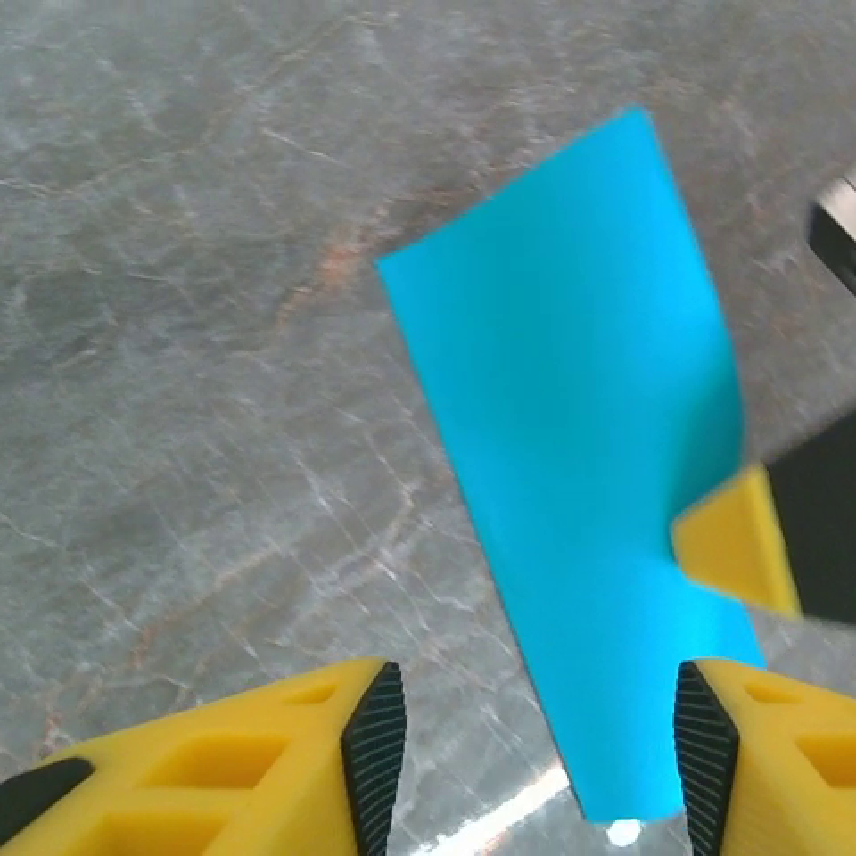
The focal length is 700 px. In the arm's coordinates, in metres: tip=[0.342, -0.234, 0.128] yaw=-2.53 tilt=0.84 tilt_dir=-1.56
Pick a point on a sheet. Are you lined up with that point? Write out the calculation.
Sheet: at (566, 462)
Spot straight below the gripper: (314, 635)
Offset right in the picture ≈ 0.060 m
Offset up in the picture ≈ 0.047 m
Picture right, in the arm's axes = (cos(yaw), sin(yaw)) = (cos(-2.53), sin(-2.53)) = (-0.819, -0.574)
Picture up, in the arm's axes = (-sin(yaw), cos(yaw)) = (0.574, -0.819)
Move = offset right × picture right + offset up × picture up = 0.060 × (-0.819, -0.574) + 0.047 × (0.574, -0.819) = (-0.022, -0.073) m
Target = tip + move = (0.342, -0.234) + (-0.022, -0.073) = (0.320, -0.307) m
Length of the move = √((-0.022)² + (-0.073)²) = 0.076 m
Lined up (within 0.02 m)? 0.076 ≥ 0.02, so no
